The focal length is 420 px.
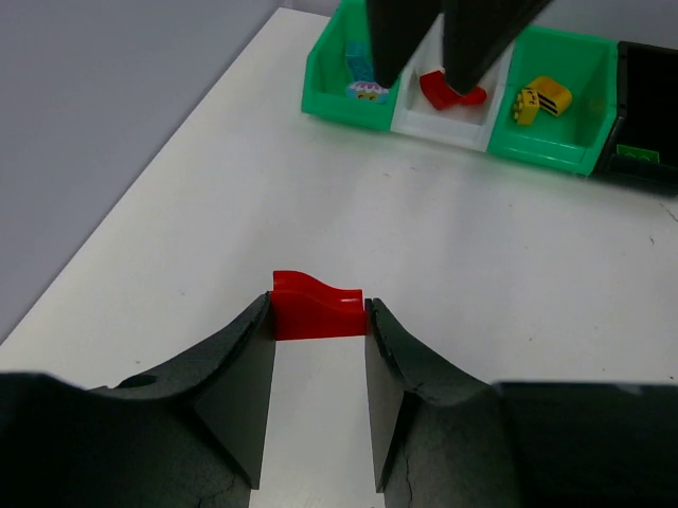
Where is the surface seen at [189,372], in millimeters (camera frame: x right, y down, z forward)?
(-29, 23, 81)

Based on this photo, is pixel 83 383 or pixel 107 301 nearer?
pixel 83 383

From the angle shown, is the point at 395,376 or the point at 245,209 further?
the point at 245,209

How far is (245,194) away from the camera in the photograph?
20.10 inches

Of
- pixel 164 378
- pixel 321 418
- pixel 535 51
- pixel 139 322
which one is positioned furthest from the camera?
pixel 535 51

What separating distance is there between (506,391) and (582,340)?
445mm

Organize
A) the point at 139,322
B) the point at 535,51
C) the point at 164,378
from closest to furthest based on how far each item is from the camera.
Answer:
1. the point at 164,378
2. the point at 139,322
3. the point at 535,51

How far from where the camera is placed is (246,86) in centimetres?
60.9

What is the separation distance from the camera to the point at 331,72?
578mm

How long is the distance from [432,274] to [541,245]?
0.131 metres

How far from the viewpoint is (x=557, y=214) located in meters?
0.481

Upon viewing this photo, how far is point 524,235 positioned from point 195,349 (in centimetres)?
45.0

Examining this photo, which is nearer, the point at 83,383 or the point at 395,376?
the point at 395,376

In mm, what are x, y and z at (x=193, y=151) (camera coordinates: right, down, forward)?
(-191, -139, 548)

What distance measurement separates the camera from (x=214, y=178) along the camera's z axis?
0.525m

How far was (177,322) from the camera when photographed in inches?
17.01

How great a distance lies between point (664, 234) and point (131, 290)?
0.599 m

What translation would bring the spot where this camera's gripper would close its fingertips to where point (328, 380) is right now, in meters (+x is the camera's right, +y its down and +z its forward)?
(-0.002, 0.101, 0.249)

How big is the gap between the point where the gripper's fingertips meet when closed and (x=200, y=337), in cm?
31.2

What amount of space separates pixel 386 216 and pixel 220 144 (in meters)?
0.245

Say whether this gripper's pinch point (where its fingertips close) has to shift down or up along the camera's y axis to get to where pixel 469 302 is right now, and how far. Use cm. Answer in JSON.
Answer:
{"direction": "down", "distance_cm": 3.0}

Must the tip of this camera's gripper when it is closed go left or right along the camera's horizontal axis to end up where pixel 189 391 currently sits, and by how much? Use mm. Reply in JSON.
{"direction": "left", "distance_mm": 18}

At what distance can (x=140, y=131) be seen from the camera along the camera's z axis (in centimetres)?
51.2

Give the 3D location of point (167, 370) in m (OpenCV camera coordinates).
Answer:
(-0.034, 0.023, 0.082)

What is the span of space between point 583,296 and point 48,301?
0.574 meters

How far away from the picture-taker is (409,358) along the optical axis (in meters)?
0.090

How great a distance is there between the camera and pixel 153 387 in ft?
0.227
